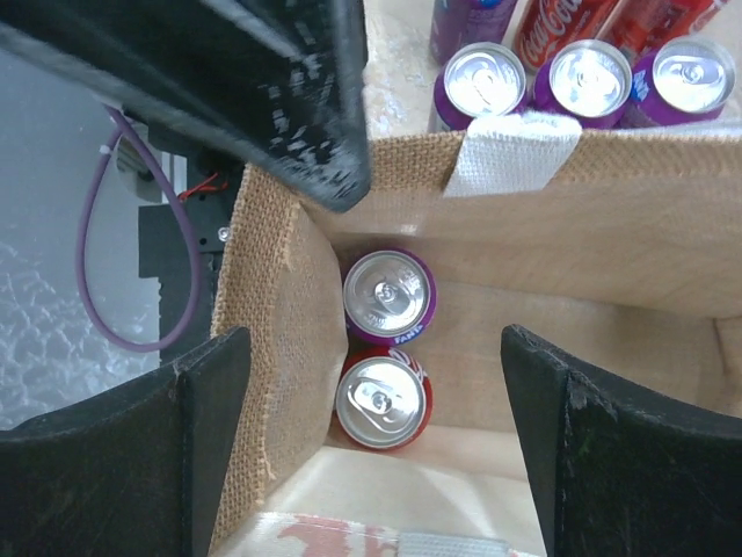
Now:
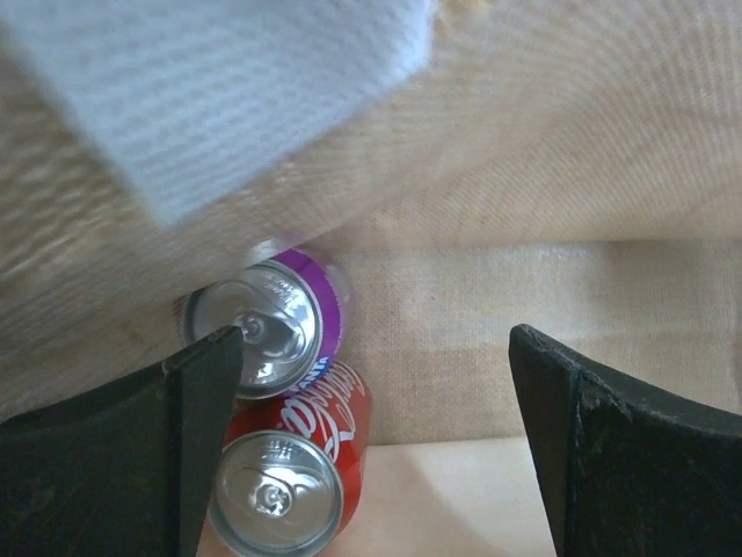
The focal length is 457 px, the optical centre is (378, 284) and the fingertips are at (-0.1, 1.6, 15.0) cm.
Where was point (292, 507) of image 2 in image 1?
[392, 409]
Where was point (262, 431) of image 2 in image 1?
[379, 357]
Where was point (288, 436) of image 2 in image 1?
[395, 362]
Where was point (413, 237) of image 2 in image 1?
[479, 277]
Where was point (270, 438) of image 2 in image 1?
[383, 362]
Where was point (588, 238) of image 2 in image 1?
[598, 299]
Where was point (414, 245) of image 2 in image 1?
[478, 282]
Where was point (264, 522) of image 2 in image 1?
[372, 418]
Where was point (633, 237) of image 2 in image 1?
[629, 303]
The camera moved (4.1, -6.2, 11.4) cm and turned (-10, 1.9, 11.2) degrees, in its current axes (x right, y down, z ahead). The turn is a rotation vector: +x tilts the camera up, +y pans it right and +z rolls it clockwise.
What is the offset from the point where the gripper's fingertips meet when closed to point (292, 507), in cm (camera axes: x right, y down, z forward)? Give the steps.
Match in image 1: (392, 409)
Lens distortion: small
With the camera's turn undone = (392, 409) rotated by (10, -1.9, -11.2) degrees = (392, 323)
Parallax in y = 323 - 507 = -184 px
Pixels from centre = 323 - 284 = 39 px
Depth = (focal length · move down - pixels from centre · move ahead) / parallax = (457 · (-6.2) - 39 · 11.4) / (-184) = (-2833.4 - 444.6) / (-184) = -3278 / (-184) = 17.8 cm
Right of the camera = (x - centre x) · depth / focal length = (292 - 378) · 17.8 / 457 = -3.3 cm
Down from the camera = (y - centre y) · depth / focal length = (507 - 284) · 17.8 / 457 = 8.7 cm
From the fingertips = (right, down, depth) - fingertips = (-3.3, 8.7, 17.8) - (-0.1, 1.6, 15.0) = (-3.2, 7.1, 2.8) cm
Would closing now pinch that exact spot? no
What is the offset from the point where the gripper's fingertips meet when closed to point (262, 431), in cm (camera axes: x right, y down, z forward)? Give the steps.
Match in image 1: (379, 357)
Lens distortion: small
With the camera's turn undone = (379, 357) rotated by (10, -1.9, -11.2) degrees = (370, 277)
Parallax in y = 277 - 431 = -154 px
Pixels from centre = 277 - 284 = -7 px
Depth = (focal length · move down - pixels from centre · move ahead) / parallax = (457 · (-6.2) - (-7) · 11.4) / (-154) = (-2833.4 - (-79.8)) / (-154) = -2753.6 / (-154) = 17.9 cm
Right of the camera = (x - centre x) · depth / focal length = (262 - 378) · 17.9 / 457 = -4.5 cm
Down from the camera = (y - centre y) · depth / focal length = (431 - 284) · 17.9 / 457 = 5.8 cm
From the fingertips = (right, down, depth) - fingertips = (-4.5, 5.8, 17.9) - (-0.1, 1.6, 15.0) = (-4.4, 4.2, 2.9) cm
Would closing now pinch that exact spot? no
